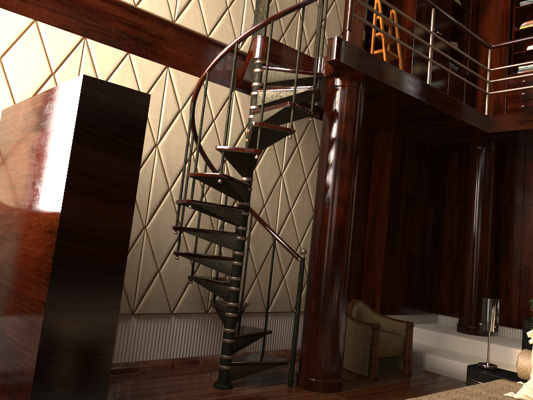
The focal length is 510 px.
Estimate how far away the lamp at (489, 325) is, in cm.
297.9
